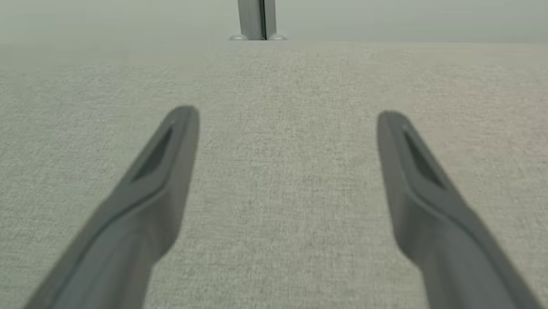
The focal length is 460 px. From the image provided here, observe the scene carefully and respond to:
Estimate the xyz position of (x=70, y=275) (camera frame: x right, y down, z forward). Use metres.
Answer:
(-0.030, 0.018, 0.070)

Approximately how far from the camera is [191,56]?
449 millimetres

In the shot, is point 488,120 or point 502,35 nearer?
point 488,120

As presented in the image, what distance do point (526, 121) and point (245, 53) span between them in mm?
257

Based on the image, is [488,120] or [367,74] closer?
[488,120]

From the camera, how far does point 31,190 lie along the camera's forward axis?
0.298 m

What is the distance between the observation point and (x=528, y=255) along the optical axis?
0.236 m

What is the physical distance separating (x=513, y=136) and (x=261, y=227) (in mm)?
186

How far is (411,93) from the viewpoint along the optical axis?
1.188 feet

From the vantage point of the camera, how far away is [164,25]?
2.591 ft

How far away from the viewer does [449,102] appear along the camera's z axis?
348mm

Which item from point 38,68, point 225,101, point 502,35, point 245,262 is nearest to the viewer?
point 245,262

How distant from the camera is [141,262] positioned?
0.259 feet

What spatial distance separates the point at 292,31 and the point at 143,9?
262mm

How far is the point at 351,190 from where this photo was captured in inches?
10.91

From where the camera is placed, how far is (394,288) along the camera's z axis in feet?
0.747

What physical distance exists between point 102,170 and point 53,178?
0.104 feet

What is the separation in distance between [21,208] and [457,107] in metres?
0.306

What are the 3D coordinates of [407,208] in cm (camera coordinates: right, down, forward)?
(2.5, 1.0, 8.4)

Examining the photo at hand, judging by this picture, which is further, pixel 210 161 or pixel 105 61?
pixel 105 61

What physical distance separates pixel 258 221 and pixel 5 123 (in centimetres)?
23.5

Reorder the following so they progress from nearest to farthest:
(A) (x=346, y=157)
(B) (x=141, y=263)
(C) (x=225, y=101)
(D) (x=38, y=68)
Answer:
(B) (x=141, y=263), (A) (x=346, y=157), (C) (x=225, y=101), (D) (x=38, y=68)

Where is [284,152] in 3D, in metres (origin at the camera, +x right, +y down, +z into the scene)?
(0.007, -0.002, 0.308)
